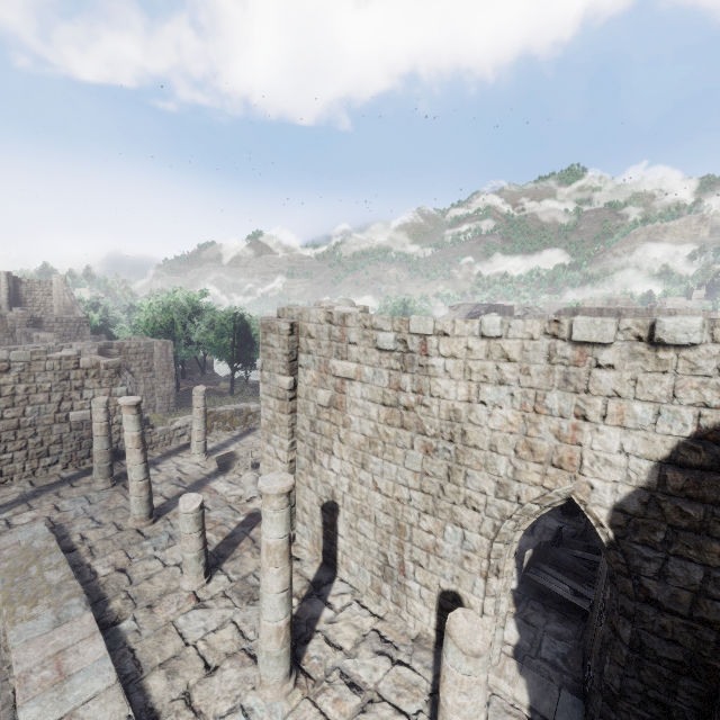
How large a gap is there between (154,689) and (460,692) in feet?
19.2

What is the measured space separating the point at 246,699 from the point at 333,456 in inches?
186

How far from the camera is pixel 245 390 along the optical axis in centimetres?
3697

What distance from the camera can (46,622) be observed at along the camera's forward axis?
23.7 ft

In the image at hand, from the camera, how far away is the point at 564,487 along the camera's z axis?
579cm

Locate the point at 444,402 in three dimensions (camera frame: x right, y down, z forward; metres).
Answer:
(1.69, 0.84, 7.15)

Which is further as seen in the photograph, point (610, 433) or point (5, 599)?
point (5, 599)

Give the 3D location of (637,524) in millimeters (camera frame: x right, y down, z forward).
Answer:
(4029, 2395, 5230)

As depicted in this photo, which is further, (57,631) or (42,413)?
(42,413)

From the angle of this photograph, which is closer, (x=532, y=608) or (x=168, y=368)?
(x=532, y=608)

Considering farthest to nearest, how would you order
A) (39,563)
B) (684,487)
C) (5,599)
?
(39,563)
(5,599)
(684,487)

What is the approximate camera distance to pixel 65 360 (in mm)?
14039

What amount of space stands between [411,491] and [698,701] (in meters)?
4.89

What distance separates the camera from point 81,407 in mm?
14609

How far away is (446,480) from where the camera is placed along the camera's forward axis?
285 inches

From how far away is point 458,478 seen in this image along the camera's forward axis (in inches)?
278

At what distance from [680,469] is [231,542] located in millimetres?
10563

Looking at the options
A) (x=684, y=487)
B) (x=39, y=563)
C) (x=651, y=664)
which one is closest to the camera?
(x=684, y=487)

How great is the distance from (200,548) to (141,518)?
3539 mm

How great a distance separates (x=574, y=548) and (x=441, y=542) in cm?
613

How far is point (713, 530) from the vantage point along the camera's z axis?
4.69 meters

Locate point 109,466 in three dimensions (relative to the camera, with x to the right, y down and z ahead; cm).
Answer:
(-916, 389, 1318)

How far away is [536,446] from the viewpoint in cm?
607
